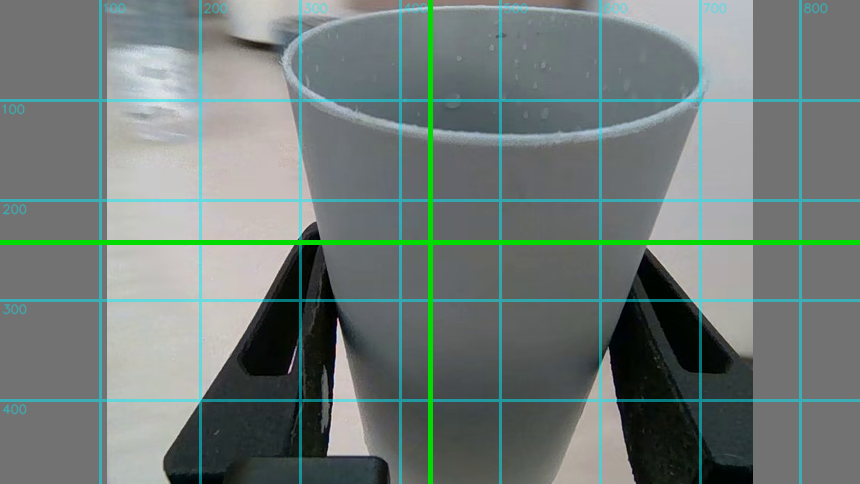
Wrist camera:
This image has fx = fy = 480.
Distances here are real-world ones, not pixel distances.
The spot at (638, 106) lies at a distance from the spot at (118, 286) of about 0.36 m.
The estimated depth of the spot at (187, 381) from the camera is 0.28 m.
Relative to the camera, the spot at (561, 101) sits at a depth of 0.12 m.
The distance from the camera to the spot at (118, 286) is 0.34 m.
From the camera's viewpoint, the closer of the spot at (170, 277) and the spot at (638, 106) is the spot at (638, 106).
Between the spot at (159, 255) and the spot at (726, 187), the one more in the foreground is the spot at (726, 187).
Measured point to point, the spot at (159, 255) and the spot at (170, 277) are 0.03 m apart.
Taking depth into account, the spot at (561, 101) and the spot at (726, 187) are 0.17 m apart.
